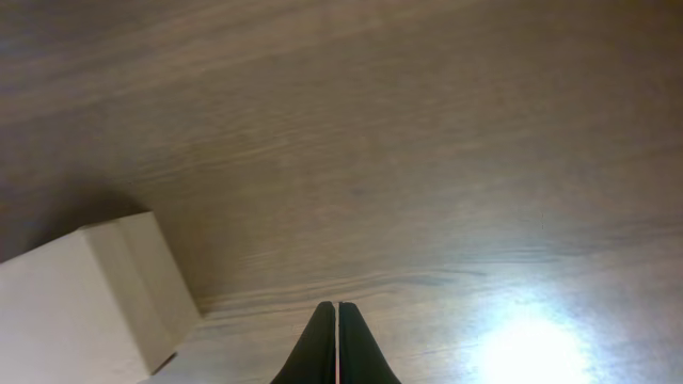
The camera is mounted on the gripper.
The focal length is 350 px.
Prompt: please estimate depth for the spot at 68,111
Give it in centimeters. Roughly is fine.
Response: It's about 38 cm away.

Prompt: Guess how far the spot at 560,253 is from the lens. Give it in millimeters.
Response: Its depth is about 358 mm.

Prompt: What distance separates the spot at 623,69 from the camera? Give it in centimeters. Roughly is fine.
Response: Maybe 34 cm.

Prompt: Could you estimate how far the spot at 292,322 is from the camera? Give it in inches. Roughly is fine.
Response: Maybe 15 in.

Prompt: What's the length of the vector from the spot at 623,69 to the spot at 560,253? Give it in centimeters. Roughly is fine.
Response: Looks like 19 cm.

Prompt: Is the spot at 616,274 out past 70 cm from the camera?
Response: no

